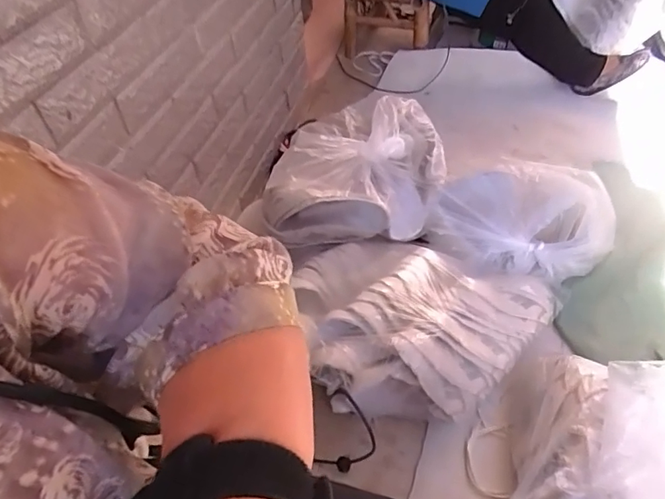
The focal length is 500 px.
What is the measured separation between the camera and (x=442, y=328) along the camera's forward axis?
76.0 cm

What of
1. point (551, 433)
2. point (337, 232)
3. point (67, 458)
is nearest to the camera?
point (67, 458)

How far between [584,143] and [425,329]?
1.018 metres

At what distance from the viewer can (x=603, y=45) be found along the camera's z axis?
1.710m

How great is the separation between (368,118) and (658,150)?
130.2cm

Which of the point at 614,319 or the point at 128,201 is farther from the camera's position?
the point at 614,319

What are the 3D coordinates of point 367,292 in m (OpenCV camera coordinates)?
(0.058, 0.071, 0.810)

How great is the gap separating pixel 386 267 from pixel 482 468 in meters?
0.367

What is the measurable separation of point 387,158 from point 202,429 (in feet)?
2.595

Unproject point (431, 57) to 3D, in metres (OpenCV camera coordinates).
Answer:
(0.314, -0.611, 1.569)

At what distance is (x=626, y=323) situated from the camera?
38.37 inches

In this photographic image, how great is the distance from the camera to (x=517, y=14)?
150.8 centimetres

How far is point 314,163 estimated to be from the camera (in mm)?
888

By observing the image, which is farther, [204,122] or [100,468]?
[204,122]

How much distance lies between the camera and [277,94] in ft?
4.137

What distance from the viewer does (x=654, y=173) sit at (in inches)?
70.37

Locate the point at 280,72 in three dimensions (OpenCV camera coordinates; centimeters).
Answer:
(-13.0, -44.9, 126.7)

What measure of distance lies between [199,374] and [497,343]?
0.688 meters

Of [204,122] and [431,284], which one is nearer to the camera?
[431,284]

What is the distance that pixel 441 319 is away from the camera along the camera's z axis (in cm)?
77.6

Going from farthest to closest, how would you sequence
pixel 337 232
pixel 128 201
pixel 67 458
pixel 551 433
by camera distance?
pixel 337 232 → pixel 551 433 → pixel 128 201 → pixel 67 458

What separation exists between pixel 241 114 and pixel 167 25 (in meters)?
0.303

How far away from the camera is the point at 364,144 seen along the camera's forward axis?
35.63 inches
